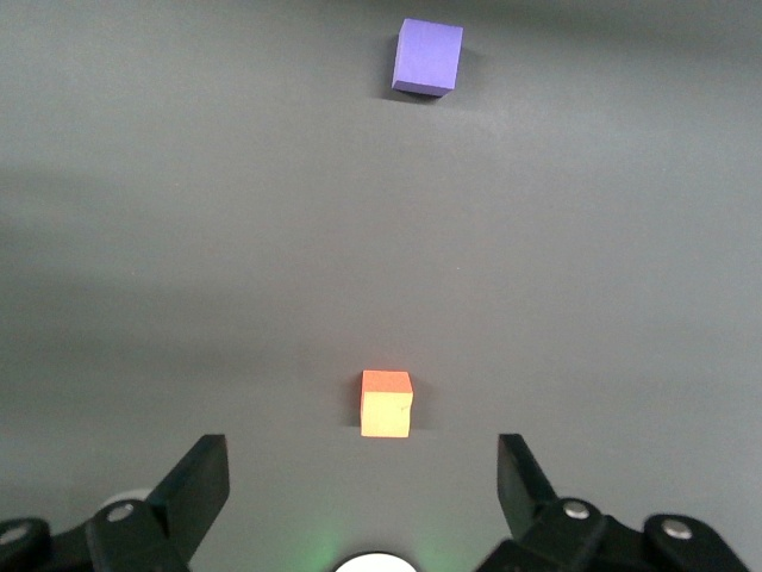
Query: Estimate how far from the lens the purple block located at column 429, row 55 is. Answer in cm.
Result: 48cm.
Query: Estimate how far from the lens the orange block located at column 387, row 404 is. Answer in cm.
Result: 57cm.
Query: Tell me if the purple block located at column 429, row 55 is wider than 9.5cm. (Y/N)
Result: N.
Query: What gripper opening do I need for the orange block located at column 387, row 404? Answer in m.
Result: 0.06m.
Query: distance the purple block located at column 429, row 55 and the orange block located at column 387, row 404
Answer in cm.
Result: 40cm.
